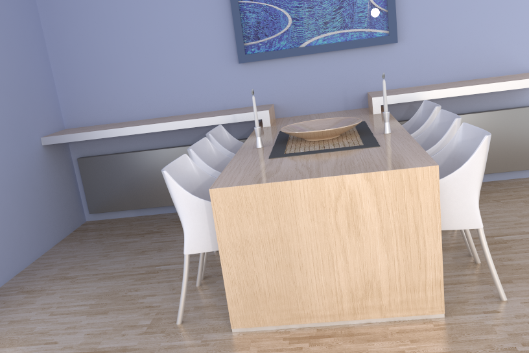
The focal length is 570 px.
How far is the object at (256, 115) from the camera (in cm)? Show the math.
Edge pixels: (253, 90), (259, 148)
Real span ≈ 34.6 cm
Span in pixels = √((259 - 253)² + (148 - 90)²) = 58 px
Distance = focal length · real span / span in pixels = 570 · 34.6 / 58 = 340.0 cm
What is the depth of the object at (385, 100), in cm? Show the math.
Edge pixels: (385, 74), (387, 133)
Real span ≈ 34.6 cm
Span in pixels = √((387 - 385)² + (133 - 74)²) = 59 px
Distance = focal length · real span / span in pixels = 570 · 34.6 / 59 = 334.3 cm
